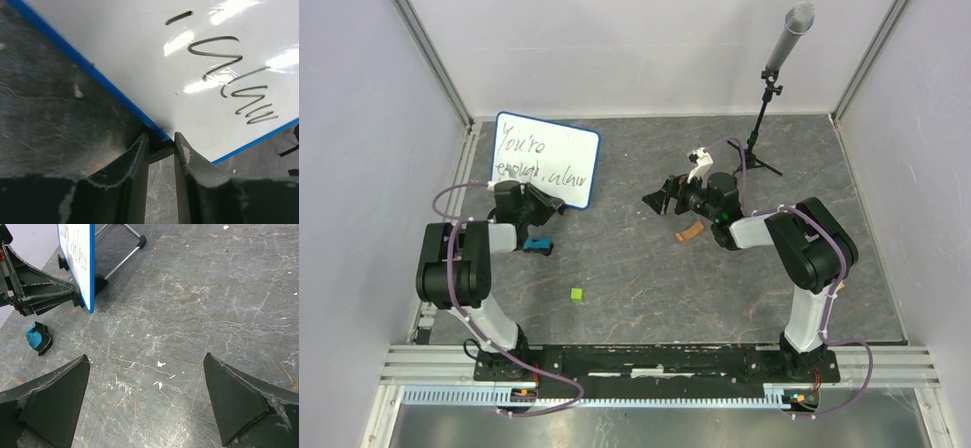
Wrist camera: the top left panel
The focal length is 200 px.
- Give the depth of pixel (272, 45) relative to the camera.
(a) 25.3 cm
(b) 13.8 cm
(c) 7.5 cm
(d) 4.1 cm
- b
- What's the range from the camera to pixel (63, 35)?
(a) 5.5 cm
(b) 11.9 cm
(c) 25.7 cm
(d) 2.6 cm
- b
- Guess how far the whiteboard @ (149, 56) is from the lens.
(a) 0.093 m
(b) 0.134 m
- b
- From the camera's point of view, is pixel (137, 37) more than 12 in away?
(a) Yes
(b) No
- b
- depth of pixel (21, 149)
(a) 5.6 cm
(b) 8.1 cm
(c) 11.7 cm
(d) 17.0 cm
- c
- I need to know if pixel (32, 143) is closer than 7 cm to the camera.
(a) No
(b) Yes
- a
